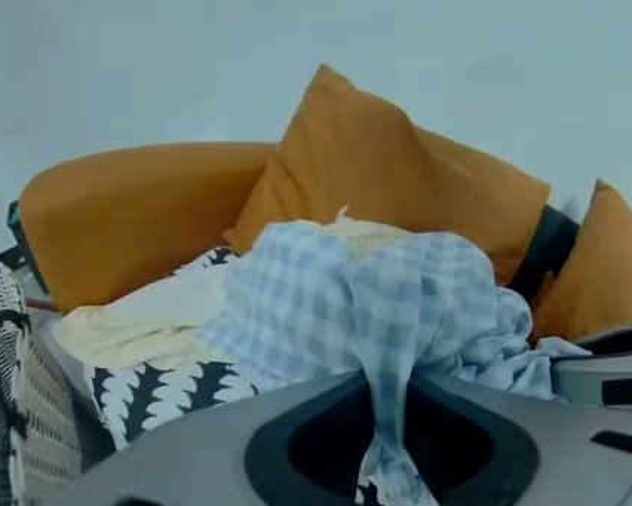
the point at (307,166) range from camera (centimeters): 31.9
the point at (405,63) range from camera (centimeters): 44.5
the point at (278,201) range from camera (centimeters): 33.3
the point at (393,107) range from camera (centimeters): 30.8
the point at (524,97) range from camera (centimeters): 31.0
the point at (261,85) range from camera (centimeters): 71.0
